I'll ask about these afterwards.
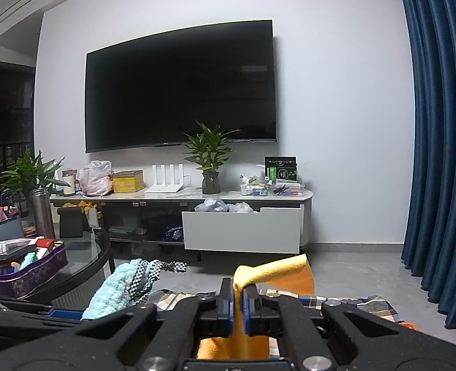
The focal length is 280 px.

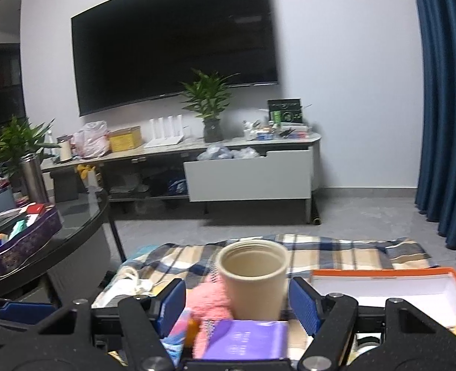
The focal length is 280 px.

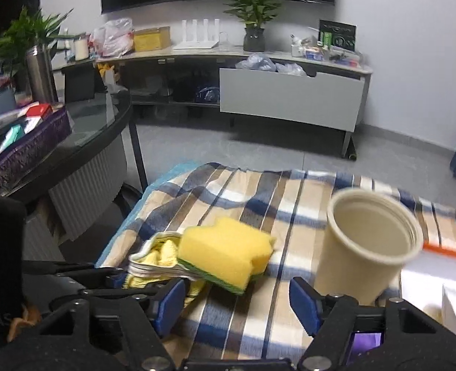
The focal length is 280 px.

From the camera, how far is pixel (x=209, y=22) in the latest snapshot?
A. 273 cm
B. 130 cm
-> B
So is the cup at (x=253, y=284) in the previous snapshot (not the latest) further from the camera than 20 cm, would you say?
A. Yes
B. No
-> A
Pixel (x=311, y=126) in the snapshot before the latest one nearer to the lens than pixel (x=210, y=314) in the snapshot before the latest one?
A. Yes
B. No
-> B
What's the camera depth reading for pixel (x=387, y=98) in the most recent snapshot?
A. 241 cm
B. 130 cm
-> B
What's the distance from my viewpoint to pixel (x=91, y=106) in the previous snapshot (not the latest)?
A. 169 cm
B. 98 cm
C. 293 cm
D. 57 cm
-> A
